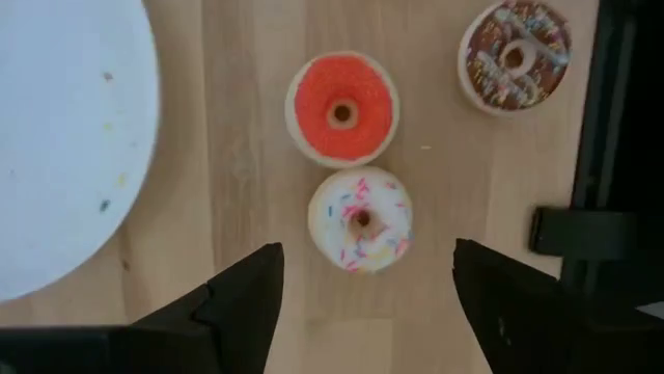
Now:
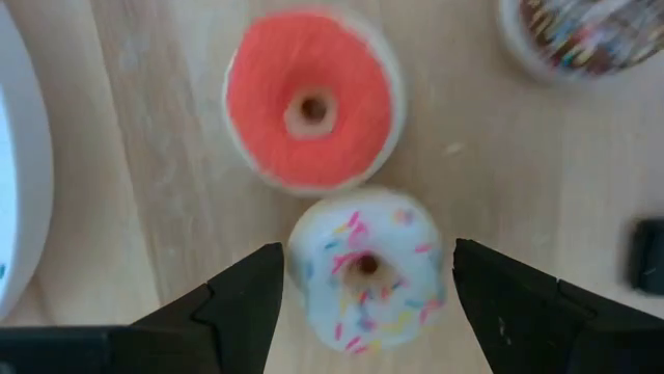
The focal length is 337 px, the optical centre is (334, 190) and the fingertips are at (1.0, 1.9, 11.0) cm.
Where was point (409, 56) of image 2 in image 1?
[402, 88]
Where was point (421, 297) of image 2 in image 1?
[397, 237]
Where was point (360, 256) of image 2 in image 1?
[361, 209]
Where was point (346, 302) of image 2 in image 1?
[351, 234]
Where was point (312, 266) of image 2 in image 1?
[332, 209]
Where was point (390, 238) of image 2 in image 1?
[382, 196]
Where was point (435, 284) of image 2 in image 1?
[406, 228]
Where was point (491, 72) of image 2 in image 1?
[452, 103]
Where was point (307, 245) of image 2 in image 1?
[329, 196]
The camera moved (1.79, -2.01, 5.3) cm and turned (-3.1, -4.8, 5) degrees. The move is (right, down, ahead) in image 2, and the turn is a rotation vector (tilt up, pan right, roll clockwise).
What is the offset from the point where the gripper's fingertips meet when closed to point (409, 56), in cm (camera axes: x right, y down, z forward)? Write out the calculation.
Same point in image 1: (402, 88)
Lens distortion: small
Without the rotation = (402, 88) rotated by (3.1, 4.8, -5) degrees = (423, 58)
Shift in x = 423 - 409 = 14 px
Pixels from centre = 423 - 334 = 89 px
Depth = (focal length × move right - pixels from centre × move ahead) / shift = (337 × 1.79 - 89 × 5.3) / 14 = (603.23 - 471.7) / 14 = 131.53 / 14 = 9.4 cm
Right of the camera = (x - centre x) × depth / focal length = (409 - 334) × 9.4 / 337 = 2.1 cm
Down from the camera = (y - centre y) × depth / focal length = (56 - 190) × 9.4 / 337 = -3.7 cm
From the fingertips = (right, down, depth) - fingertips = (2.1, -3.7, 9.4) - (1.0, 1.9, 11.0) = (1.1, -5.6, -1.6) cm
Would closing now pinch that exact spot? no
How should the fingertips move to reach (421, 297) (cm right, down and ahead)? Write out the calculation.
Same point in image 1: (397, 237)
Lens distortion: small
Without the rotation = (397, 237) rotated by (3.1, 4.8, -5) degrees = (429, 212)
Shift in y = 212 - 297 = -85 px
Pixels from centre = 212 - 190 = 22 px
Depth = (focal length × move down - pixels from centre × move ahead) / shift = (337 × (-2.01) - 22 × 5.3) / (-85) = (-677.37 - 116.6) / (-85) = -793.97 / (-85) = 9.3 cm
Right of the camera = (x - centre x) × depth / focal length = (421 - 334) × 9.3 / 337 = 2.4 cm
Down from the camera = (y - centre y) × depth / focal length = (297 - 190) × 9.3 / 337 = 3.0 cm
From the fingertips = (right, down, depth) - fingertips = (2.4, 3.0, 9.3) - (1.0, 1.9, 11.0) = (1.4, 1.1, -1.7) cm
Would closing now pinch that exact spot? yes
